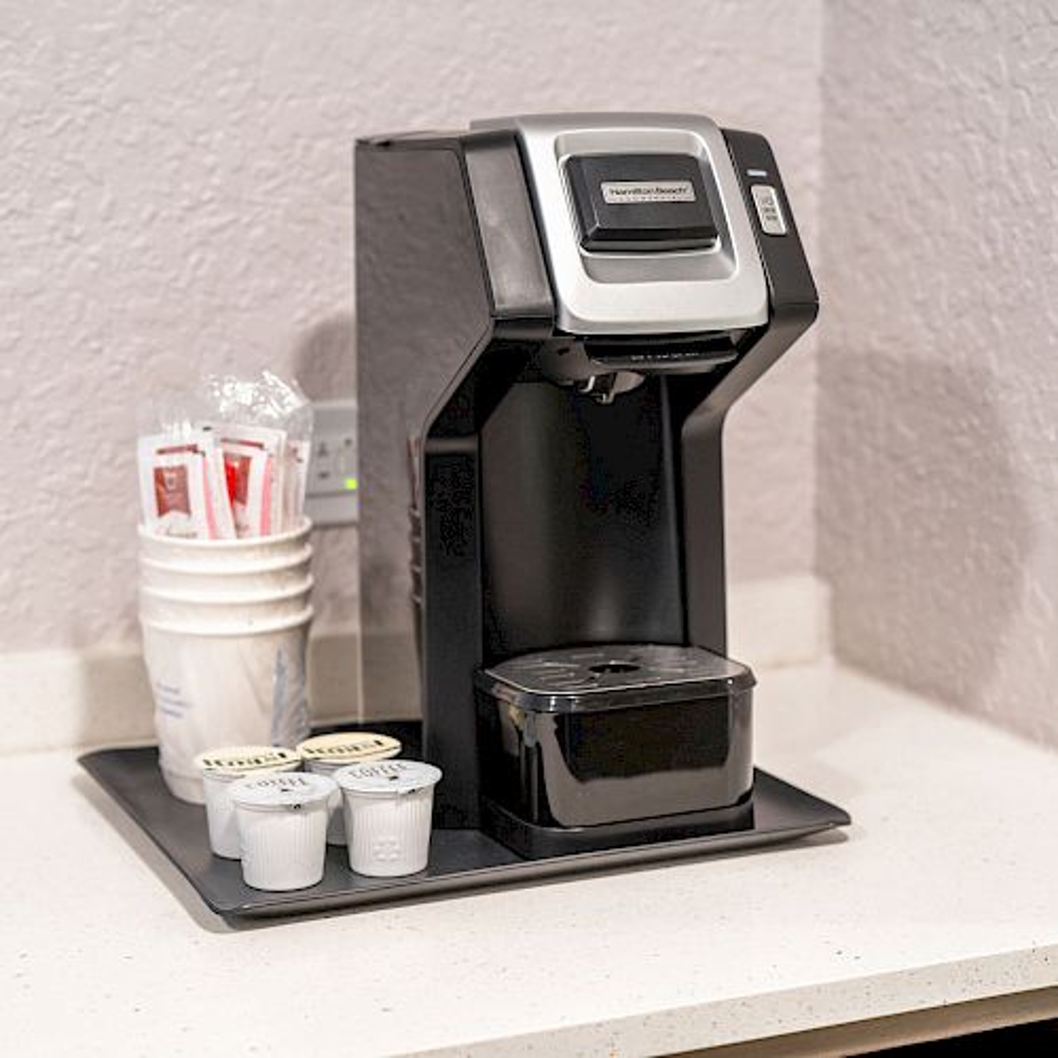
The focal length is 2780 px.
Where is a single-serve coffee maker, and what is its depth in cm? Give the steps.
Location: (566, 464)
Endpoints: (559, 851), (566, 115)
Size in the image = √((566 - 559)² + (851 - 115)²) = 736 px
Physical size ≈ 31.4 cm
Distance = focal length · physical size / size in the image = 2780 · 31.4 / 736 = 118.6 cm
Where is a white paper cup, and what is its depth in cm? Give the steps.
Location: (225, 688)
Endpoints: (159, 737), (312, 616)
Size in the image = √((312 - 159)² + (737 - 616)²) = 195 px
Physical size ≈ 8.7 cm
Distance = focal length · physical size / size in the image = 2780 · 8.7 / 195 = 124.0 cm
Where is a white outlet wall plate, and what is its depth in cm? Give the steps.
Location: (333, 464)
Endpoints: (333, 523), (335, 400)
Size in the image = √((335 - 333)² + (523 - 400)²) = 123 px
Physical size ≈ 6.1 cm
Distance = focal length · physical size / size in the image = 2780 · 6.1 / 123 = 137.9 cm
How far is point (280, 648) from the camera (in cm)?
125.5
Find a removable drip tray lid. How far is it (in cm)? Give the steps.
Location: (612, 678)
Endpoints: (477, 682), (752, 673)
Size in the image = √((752 - 477)² + (682 - 673)²) = 275 px
Physical size ≈ 11.7 cm
Distance = focal length · physical size / size in the image = 2780 · 11.7 / 275 = 118.3 cm
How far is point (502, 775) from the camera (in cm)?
119.1
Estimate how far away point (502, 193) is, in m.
1.134
